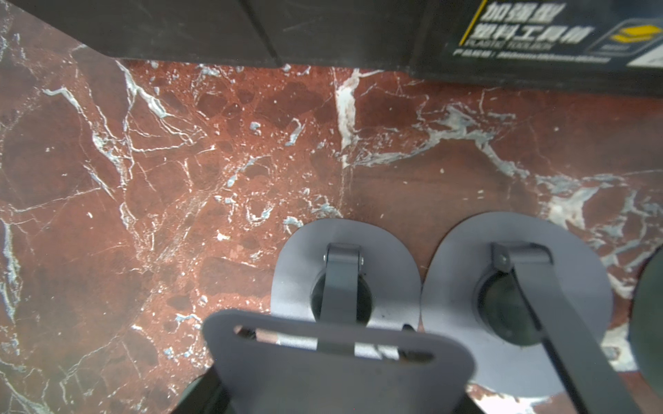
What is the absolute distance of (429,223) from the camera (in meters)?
0.125

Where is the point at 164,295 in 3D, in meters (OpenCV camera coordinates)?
(-0.104, 0.055, 0.150)

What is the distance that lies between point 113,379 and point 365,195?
0.657ft

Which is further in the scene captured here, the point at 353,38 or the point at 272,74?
the point at 272,74

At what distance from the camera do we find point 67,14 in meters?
0.114

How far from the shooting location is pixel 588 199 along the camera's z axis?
0.114 meters

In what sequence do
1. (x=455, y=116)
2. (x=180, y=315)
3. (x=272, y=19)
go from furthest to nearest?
(x=180, y=315)
(x=455, y=116)
(x=272, y=19)

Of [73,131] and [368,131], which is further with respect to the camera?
[73,131]

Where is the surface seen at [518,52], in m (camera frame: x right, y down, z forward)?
(0.075, -0.055, 0.090)

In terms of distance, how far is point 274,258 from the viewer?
0.139 m

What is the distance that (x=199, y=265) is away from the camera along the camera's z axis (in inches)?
5.79

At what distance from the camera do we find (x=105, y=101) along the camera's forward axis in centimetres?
16.3

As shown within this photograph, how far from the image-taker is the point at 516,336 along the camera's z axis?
4.30 inches

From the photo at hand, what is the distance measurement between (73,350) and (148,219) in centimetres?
10.3

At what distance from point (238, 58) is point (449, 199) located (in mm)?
137

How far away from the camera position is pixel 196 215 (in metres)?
0.148

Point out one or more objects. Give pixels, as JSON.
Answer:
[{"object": "phone stand", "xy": [337, 361]}]

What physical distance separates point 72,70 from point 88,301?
0.505 ft
